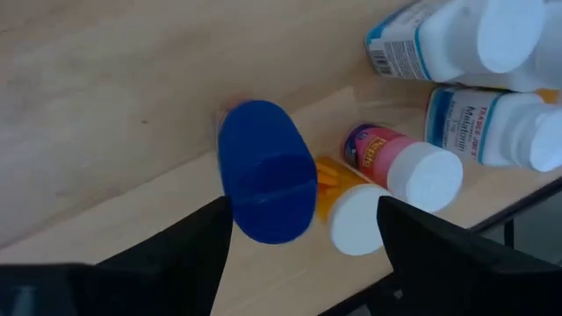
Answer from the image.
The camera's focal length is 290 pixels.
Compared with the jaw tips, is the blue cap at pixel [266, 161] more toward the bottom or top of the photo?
top
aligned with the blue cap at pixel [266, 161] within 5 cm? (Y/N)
Y
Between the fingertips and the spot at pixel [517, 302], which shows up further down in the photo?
the spot at pixel [517, 302]
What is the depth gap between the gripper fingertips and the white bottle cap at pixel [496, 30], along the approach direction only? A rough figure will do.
about 4 cm
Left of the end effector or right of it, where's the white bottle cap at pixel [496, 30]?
right
